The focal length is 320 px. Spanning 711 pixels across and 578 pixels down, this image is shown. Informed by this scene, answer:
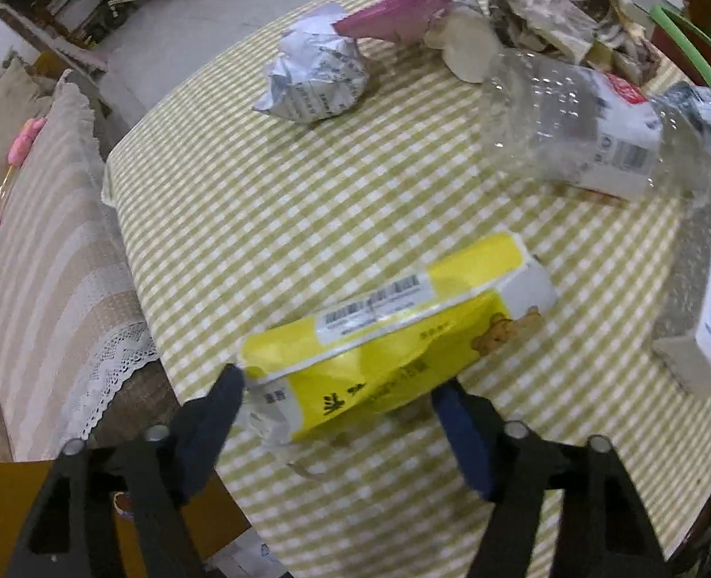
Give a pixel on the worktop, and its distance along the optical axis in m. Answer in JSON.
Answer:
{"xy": [340, 194], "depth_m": 0.144}

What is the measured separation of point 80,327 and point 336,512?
0.32 m

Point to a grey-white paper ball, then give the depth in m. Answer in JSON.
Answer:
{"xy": [314, 85], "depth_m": 0.135}

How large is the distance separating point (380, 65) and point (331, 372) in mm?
178

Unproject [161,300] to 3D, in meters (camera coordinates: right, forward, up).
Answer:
(-0.107, 0.152, -0.007)

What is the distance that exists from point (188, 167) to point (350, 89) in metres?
0.11

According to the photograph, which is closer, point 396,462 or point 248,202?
point 396,462

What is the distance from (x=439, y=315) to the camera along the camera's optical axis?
3.66 inches

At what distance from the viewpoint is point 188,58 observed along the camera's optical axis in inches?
38.56

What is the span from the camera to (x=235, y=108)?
17.7 cm

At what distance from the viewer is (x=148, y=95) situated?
0.98 m

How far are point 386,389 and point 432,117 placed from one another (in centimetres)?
13.4

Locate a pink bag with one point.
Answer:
(402, 3)

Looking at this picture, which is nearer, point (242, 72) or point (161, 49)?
point (242, 72)

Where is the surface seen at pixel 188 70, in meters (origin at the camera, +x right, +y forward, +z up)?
(-0.680, 0.946, 0.909)

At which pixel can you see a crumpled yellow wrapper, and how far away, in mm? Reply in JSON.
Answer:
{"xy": [391, 338], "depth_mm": 95}

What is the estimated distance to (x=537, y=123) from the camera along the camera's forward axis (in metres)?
0.13

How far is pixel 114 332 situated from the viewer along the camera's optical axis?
0.23m

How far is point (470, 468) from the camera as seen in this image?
0.237 feet

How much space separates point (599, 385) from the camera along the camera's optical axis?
0.10 metres

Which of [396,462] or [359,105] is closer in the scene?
[396,462]
